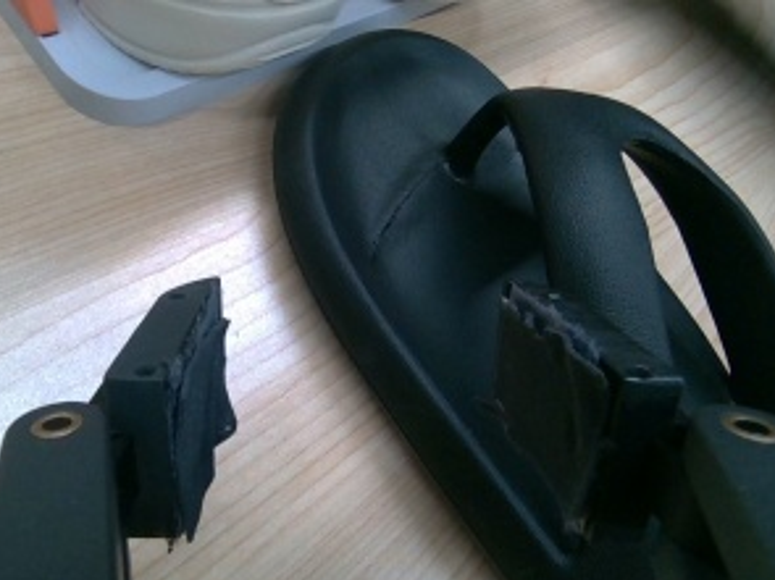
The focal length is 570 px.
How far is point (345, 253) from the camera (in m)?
0.160
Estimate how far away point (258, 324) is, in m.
0.166
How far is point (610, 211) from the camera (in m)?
0.144
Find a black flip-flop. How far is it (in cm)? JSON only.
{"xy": [453, 179], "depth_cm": 19.0}
